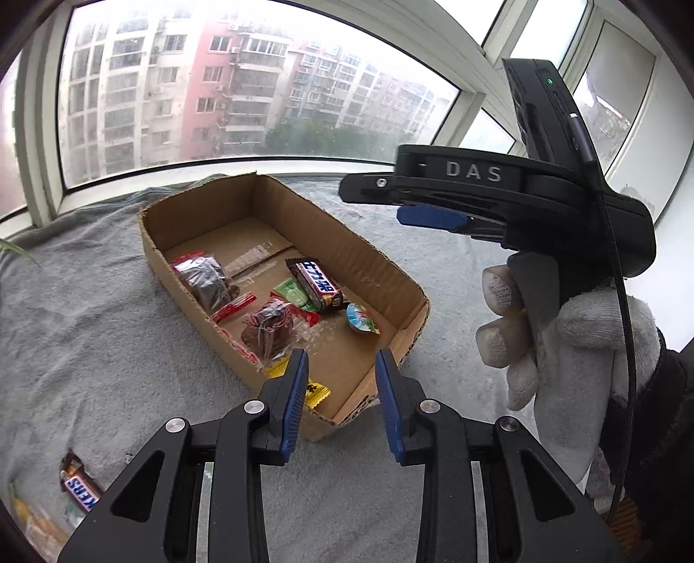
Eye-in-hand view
The difference in camera distance, point (148, 145) minus point (345, 423), is 12.4 cm.
Seen from the camera, point (560, 372) lies at a depth of 9.3 cm.
The camera sees point (387, 397) at a depth of 8.7 cm.
The range from the camera to point (273, 461) is 6.2 cm.
Of point (184, 366) and point (512, 368), the one with the larger depth is point (184, 366).
Straight-line distance, point (345, 423) to point (560, 372): 12.1 cm.
